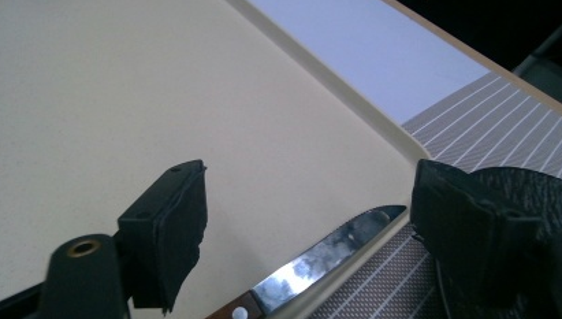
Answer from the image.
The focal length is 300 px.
Next: the knife at (315, 263) or point (96, 134), which is closer to the camera?
Answer:
the knife at (315, 263)
Under 50 millimeters from the camera, point (233, 307)?
Answer:
no
Find the distance between point (312, 288) and the camera.
Answer:
about 136 millimeters
Please verify whether the lens is less than 71 millimeters from point (248, 192).
Answer:
no
What distance is point (341, 292) from the camera at?
Answer:
about 146 millimeters
How far does point (312, 288) sit from the knife at (315, 263)?
Answer:
about 12 millimeters
Please estimate how far point (341, 292) lies from point (248, 192).
Answer:
about 70 millimeters
Looking at this photo, what's the depth of point (309, 282)?
Answer:
about 137 millimeters
